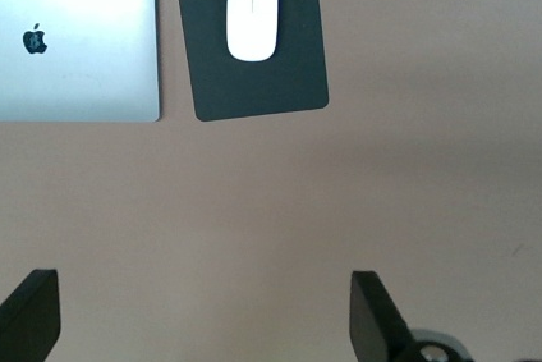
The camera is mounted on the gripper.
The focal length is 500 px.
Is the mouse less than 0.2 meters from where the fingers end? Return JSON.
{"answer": false}

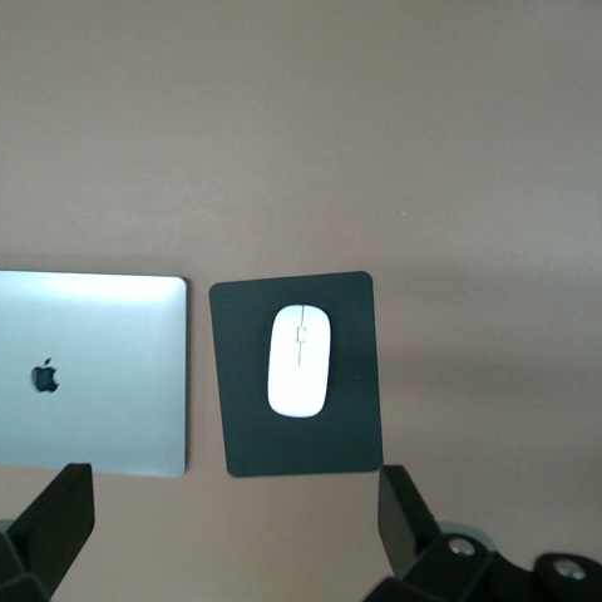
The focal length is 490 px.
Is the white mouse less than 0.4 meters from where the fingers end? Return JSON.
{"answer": true}

